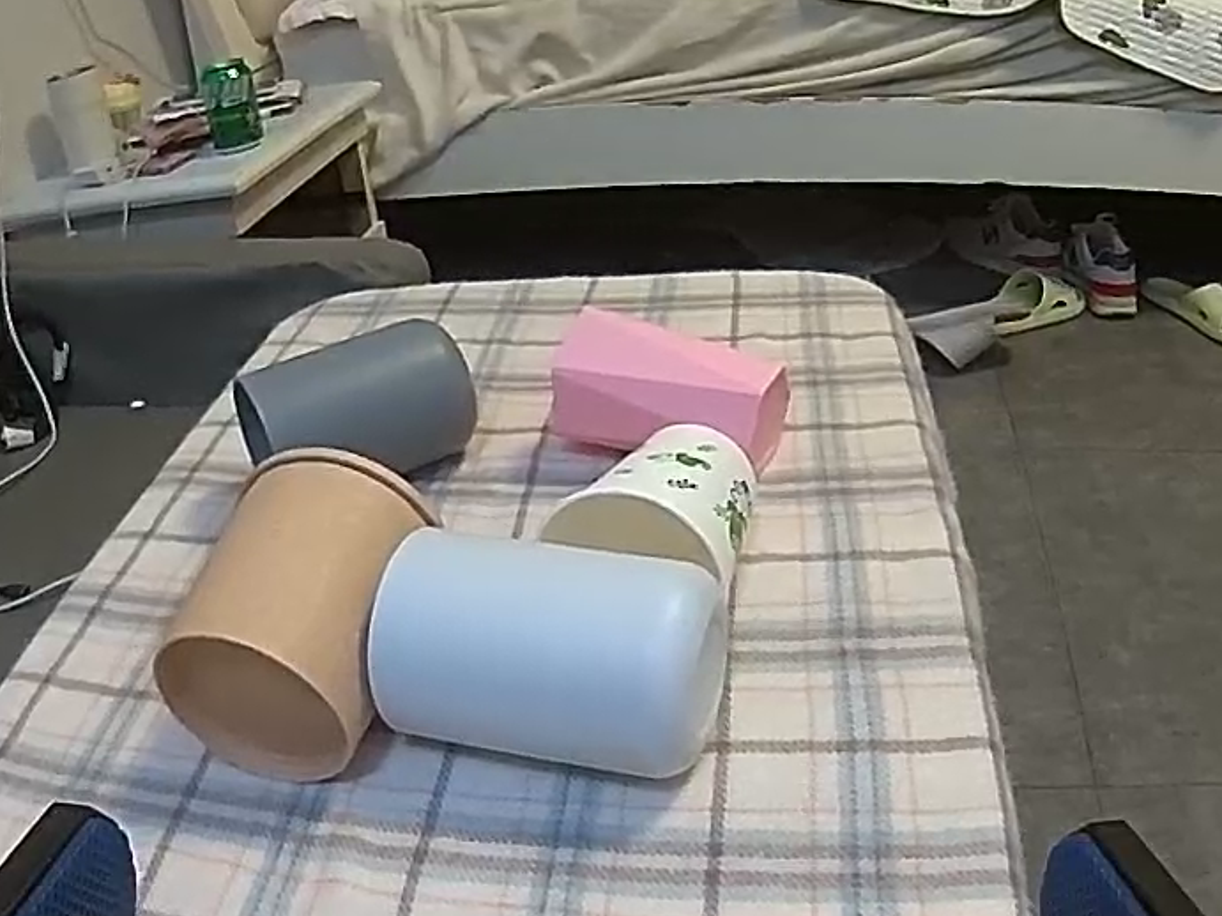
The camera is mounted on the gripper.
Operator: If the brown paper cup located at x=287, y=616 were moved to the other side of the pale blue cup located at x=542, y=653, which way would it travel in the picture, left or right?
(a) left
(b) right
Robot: b
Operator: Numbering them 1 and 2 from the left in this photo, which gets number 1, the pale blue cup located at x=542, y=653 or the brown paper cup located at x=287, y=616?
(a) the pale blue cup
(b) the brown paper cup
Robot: b
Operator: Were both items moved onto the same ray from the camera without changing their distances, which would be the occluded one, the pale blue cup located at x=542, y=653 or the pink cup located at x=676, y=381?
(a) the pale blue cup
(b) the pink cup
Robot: b
